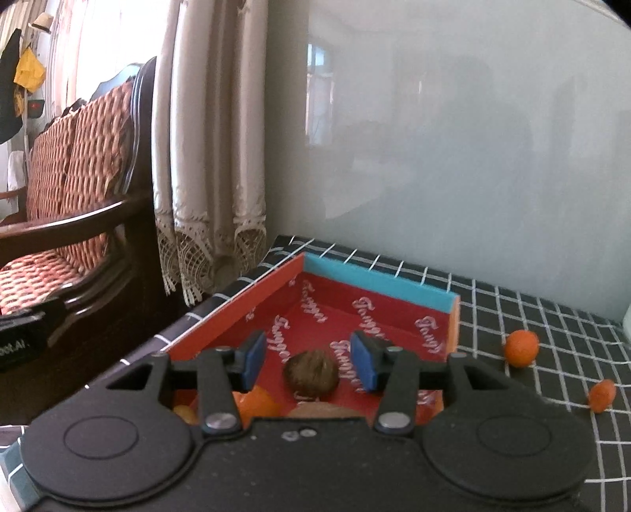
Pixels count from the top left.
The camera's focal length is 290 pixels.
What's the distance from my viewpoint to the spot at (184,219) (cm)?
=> 45.7 centimetres.
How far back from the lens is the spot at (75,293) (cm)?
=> 46.3 centimetres.
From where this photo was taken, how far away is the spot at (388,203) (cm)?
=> 45.5 centimetres.
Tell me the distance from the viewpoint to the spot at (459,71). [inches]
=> 12.6 inches.
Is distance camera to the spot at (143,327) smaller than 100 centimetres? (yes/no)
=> Yes.
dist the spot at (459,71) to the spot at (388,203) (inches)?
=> 9.8 inches.
